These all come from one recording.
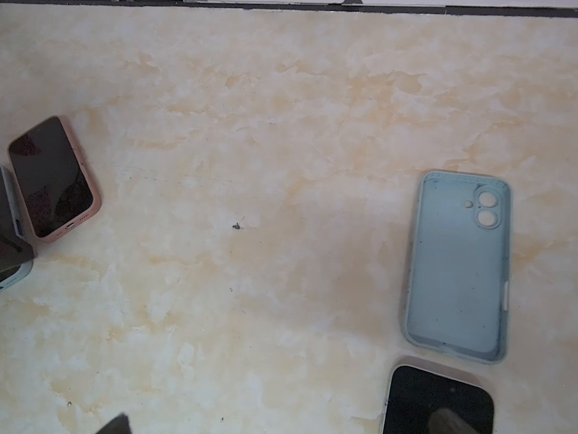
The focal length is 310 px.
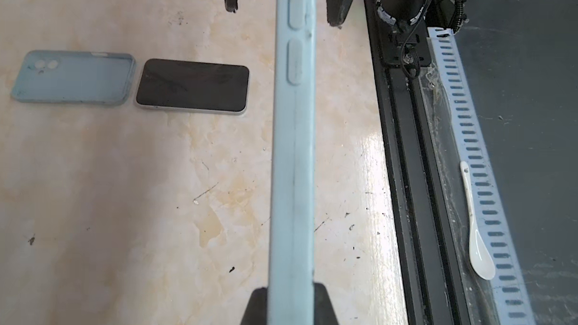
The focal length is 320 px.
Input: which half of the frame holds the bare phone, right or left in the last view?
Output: left
